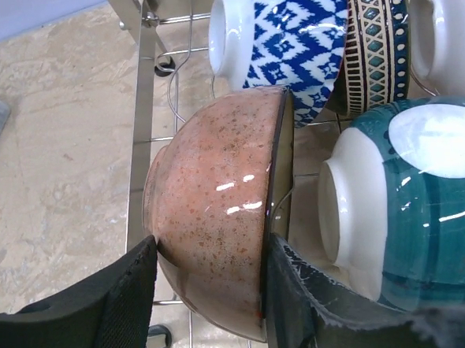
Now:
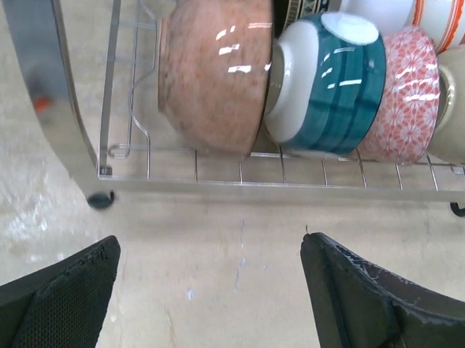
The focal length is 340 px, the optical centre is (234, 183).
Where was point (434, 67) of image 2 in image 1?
out of view
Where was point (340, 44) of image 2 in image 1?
[426, 183]
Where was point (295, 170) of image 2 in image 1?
hidden
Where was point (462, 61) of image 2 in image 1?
out of view
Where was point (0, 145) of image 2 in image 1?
[63, 285]
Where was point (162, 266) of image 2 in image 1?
out of view
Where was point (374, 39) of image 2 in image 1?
out of view
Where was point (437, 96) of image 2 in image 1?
out of view
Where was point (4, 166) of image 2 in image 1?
hidden
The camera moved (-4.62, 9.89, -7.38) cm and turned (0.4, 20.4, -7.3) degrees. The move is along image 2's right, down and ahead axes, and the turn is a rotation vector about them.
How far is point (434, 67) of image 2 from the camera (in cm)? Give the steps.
Match in image 1: out of view, so can't triangulate
Depth by eye ≈ 23.4 cm
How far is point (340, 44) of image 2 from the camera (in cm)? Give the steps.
Match in image 1: (426, 183)
Lens distortion: small
With the camera's turn undone = (426, 183) rotated by (-0.4, -20.4, 7.3) degrees = (287, 200)
Parallax in y = 200 - 44 = 156 px
Pixels from centre = 200 - 183 = 17 px
Depth = (focal length · move down - pixels from centre · move ahead) / parallax = (340 · 9.89 - 17 · (-7.38)) / 156 = (3362.6 - (-125.46)) / 156 = 3488.06 / 156 = 22.4 cm
